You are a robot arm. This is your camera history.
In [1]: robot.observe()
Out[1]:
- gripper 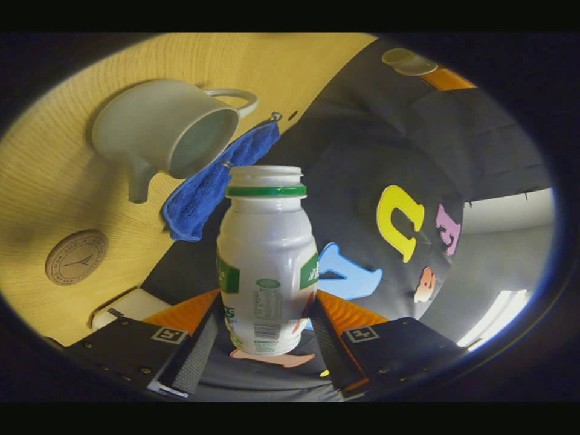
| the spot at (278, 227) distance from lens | 0.099 m |
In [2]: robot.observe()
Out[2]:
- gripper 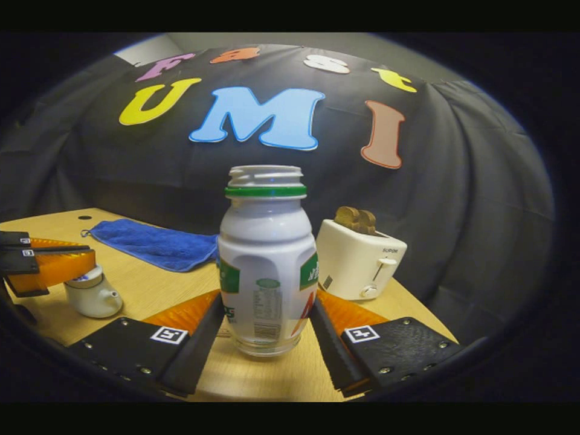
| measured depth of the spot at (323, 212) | 0.524 m |
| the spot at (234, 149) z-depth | 0.462 m |
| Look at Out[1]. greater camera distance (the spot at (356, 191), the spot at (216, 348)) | the spot at (356, 191) |
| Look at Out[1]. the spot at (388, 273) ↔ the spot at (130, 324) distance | 0.744 m |
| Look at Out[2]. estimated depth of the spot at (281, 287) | 0.090 m |
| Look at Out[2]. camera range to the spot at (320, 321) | 0.098 m |
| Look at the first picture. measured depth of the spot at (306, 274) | 0.100 m |
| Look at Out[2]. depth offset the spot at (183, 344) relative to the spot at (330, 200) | -0.463 m |
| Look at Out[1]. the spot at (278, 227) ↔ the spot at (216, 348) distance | 0.577 m |
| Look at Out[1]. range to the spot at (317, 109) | 0.652 m |
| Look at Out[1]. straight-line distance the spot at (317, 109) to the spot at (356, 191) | 0.442 m |
